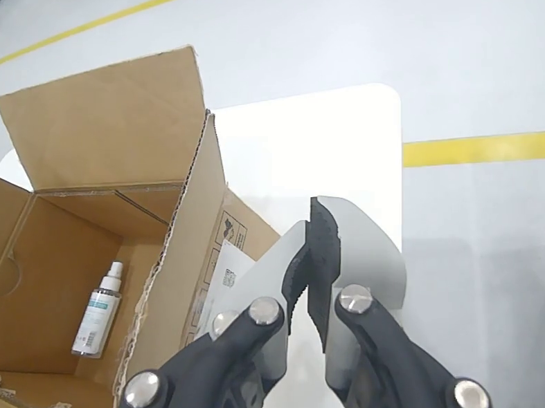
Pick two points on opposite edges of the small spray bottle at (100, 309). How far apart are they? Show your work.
Actual size ≈ 13.9 cm
Opposite edges: (84, 356), (118, 261)
Size in pixels = sqrt((118 - 84)^2 + (356 - 261)^2) = 101 px
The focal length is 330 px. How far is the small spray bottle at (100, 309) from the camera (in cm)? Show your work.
Depth = focal length * actual size / size in pixels = 330 * 13.9 / 101 = 45.4 cm
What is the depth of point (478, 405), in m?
0.066
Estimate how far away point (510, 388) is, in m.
0.800
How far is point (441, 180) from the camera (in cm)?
106.6
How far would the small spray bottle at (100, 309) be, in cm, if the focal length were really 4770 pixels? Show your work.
Depth = focal length * actual size / size in pixels = 4770 * 13.9 / 101 = 656.5 cm
